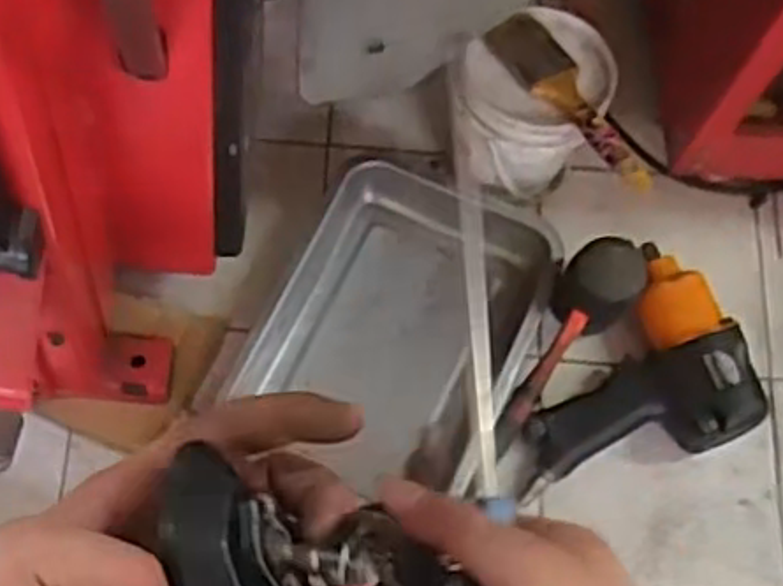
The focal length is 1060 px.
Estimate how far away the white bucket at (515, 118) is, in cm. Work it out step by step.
Edge pixels: (537, 7), (537, 198)
Actual size ≈ 16.5 cm
Apparent size = 198 − 7 = 191 px
Distance = focal length × actual size ÷ apparent size = 1060 × 16.5 ÷ 191 = 91.6 cm
